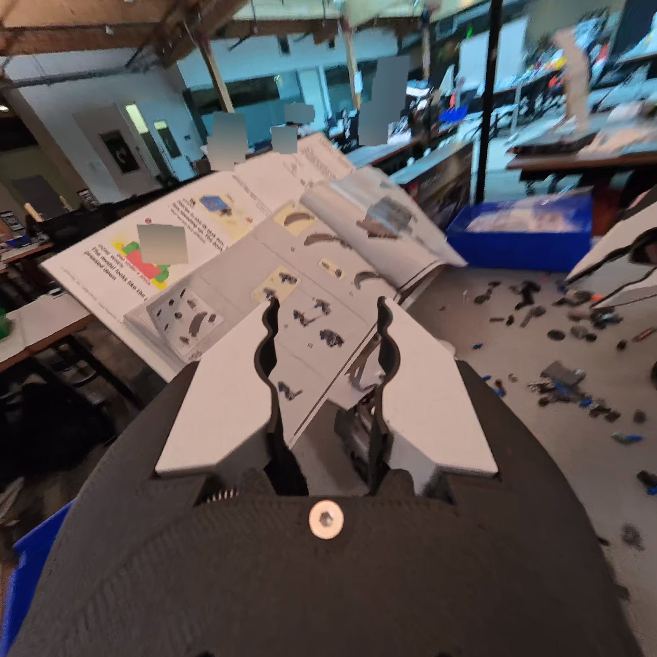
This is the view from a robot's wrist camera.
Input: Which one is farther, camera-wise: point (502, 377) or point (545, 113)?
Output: Point (545, 113)
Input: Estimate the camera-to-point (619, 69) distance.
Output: Around 373 centimetres
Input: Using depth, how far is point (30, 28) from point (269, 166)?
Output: Around 700 centimetres
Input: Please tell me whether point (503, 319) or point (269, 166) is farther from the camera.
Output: Point (503, 319)
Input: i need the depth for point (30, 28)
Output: Around 404 centimetres
